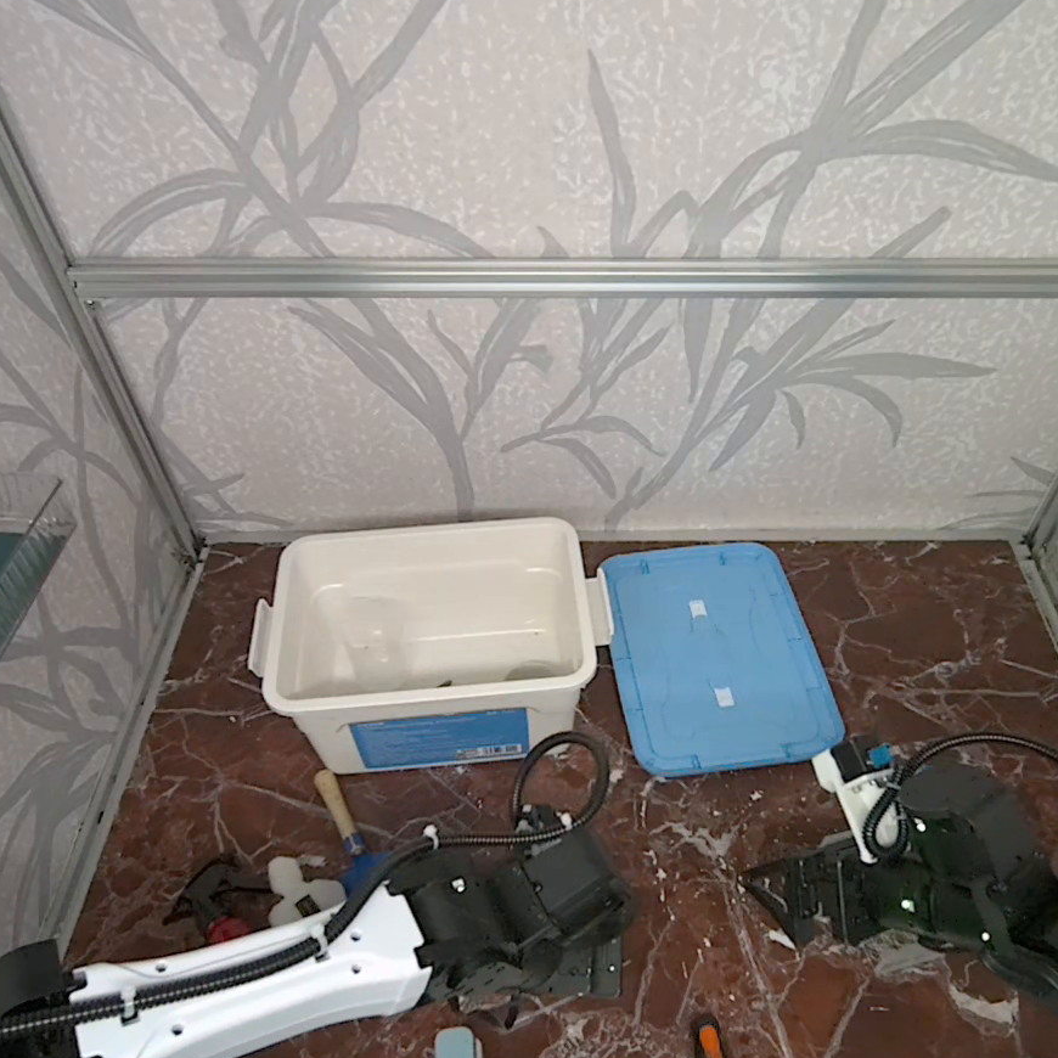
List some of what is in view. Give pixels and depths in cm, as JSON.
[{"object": "orange handled screwdriver", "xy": [713, 1047], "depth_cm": 79.3}, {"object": "aluminium frame profile", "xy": [100, 279], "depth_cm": 95.7}, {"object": "grey teal bar", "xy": [461, 1054], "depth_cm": 76.1}]
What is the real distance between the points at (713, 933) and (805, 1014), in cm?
11.1
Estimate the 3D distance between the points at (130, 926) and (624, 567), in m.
0.702
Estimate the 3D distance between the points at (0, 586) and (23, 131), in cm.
48.0
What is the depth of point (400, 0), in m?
0.791
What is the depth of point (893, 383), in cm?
110.4
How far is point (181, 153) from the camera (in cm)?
88.2
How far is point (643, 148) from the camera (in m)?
0.888
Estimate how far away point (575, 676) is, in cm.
88.1
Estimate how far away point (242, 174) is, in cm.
89.9
